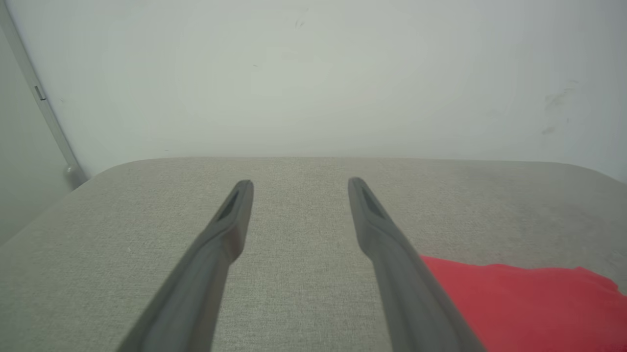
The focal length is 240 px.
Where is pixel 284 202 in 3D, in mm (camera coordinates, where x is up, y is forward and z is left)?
(-52, 355, 42)

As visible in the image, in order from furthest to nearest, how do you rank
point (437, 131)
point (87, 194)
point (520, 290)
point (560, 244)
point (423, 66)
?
point (437, 131) → point (423, 66) → point (87, 194) → point (560, 244) → point (520, 290)

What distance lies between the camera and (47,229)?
30.8 centimetres

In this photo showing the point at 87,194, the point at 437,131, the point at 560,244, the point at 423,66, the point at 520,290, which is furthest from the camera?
the point at 437,131

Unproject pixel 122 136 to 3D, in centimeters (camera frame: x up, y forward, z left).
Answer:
(8.5, 66.8, 53.8)

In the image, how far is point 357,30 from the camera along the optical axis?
1.828ft

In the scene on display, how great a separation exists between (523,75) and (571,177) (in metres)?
0.313

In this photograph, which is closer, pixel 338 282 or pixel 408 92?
pixel 338 282

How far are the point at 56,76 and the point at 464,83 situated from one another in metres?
1.056

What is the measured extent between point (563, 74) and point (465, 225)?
2.127 feet

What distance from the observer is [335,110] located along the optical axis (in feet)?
2.119

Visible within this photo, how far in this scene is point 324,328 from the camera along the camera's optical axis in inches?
8.15

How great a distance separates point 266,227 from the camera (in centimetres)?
30.7

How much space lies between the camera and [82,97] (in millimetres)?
609

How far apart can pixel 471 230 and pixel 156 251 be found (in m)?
0.391

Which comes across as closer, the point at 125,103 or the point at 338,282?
the point at 338,282

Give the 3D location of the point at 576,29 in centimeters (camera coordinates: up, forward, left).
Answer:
(34.8, 56.4, -67.0)

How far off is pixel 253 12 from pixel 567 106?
0.898 metres

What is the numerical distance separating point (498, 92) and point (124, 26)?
949 mm

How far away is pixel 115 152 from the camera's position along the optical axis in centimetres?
69.1

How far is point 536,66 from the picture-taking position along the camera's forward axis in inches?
23.91

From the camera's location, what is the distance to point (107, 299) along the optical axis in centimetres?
22.0

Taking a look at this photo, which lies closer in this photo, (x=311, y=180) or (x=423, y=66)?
(x=311, y=180)
